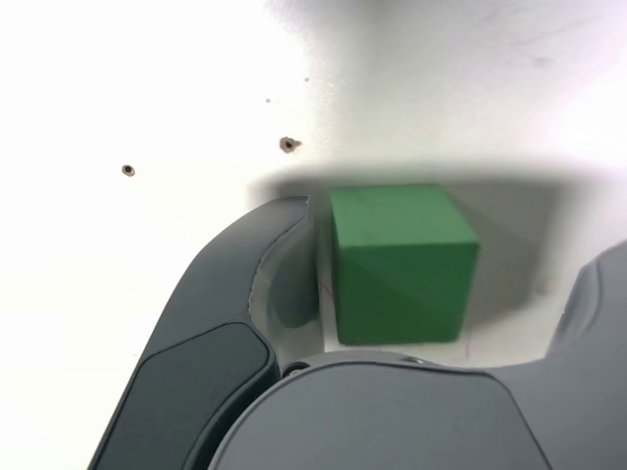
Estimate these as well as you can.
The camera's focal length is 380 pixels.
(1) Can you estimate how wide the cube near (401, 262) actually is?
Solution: 4.1 centimeters
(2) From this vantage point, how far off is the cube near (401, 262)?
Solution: 11.1 centimeters
